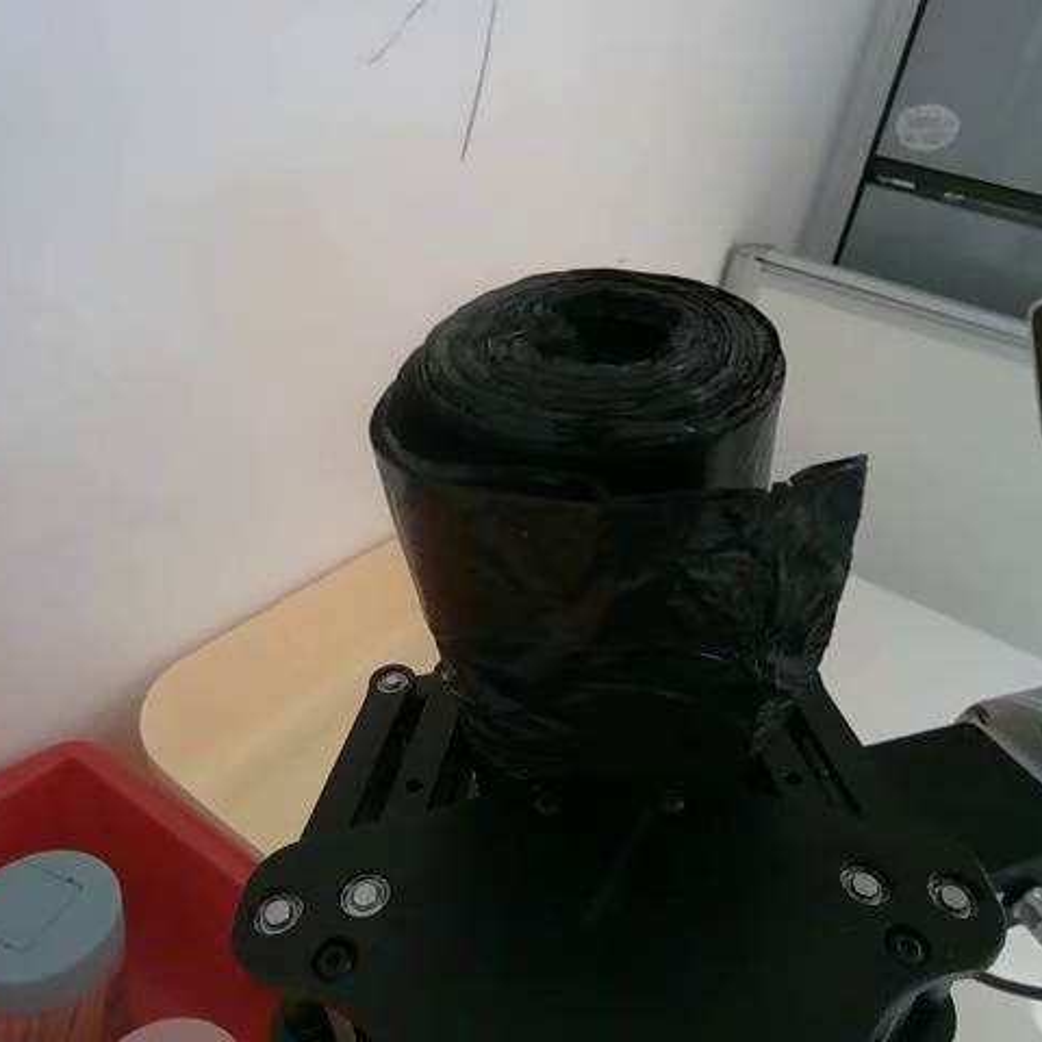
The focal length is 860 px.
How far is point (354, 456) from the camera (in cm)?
48.4
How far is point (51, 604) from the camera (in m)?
0.348
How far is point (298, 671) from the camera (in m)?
0.489
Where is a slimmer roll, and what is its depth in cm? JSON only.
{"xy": [632, 598], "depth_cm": 9.8}
